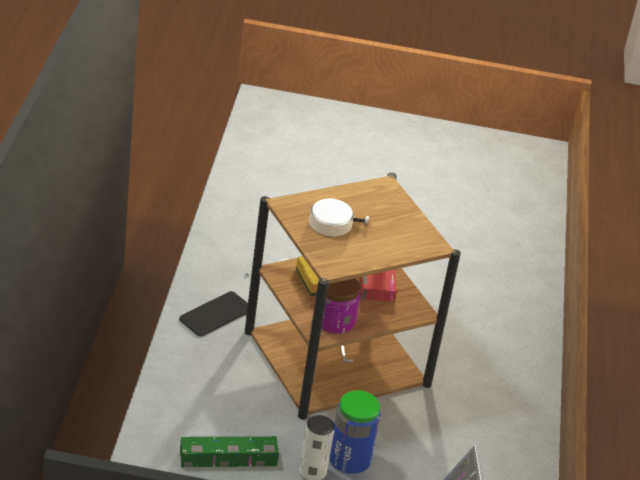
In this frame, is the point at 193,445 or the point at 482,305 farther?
the point at 482,305

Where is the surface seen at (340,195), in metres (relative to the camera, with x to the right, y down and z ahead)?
(0.041, -0.090, 3.208)

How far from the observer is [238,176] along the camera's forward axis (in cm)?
382.7

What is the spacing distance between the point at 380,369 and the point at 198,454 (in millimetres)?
483

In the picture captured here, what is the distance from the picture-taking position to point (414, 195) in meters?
3.852

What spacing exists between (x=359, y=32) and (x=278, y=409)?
2.846m

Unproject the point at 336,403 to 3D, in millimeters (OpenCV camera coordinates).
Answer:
(34, 333, 3227)

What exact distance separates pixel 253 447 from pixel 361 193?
562mm

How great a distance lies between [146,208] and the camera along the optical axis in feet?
15.838

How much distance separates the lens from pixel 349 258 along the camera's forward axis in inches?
120.01

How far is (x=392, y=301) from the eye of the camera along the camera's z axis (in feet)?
10.599

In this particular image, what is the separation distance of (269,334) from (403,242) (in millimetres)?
424

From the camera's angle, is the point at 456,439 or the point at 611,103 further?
the point at 611,103

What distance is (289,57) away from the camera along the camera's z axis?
4089 millimetres

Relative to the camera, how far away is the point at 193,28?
5701mm

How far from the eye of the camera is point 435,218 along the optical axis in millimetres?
3788

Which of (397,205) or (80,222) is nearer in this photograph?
(397,205)
